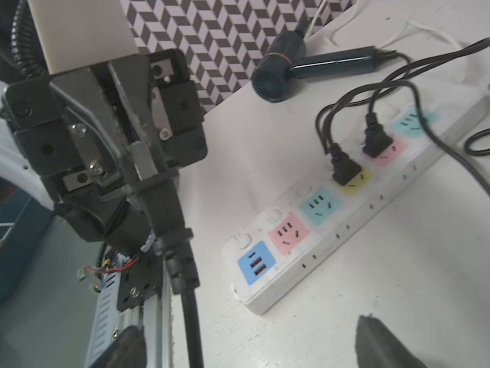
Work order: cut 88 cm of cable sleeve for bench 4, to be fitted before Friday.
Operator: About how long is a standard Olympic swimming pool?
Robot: An Olympic swimming pool is 50 meters long.
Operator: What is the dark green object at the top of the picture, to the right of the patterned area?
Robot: A hair dryer
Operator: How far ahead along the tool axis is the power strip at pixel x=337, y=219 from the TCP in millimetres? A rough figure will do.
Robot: 168 mm
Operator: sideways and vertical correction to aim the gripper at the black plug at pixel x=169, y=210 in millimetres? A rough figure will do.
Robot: left by 27 mm and up by 28 mm
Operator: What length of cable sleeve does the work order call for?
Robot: 88 cm
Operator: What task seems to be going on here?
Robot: Plugging in or unplugging cords
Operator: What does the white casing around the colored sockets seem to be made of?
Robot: Hard plastic
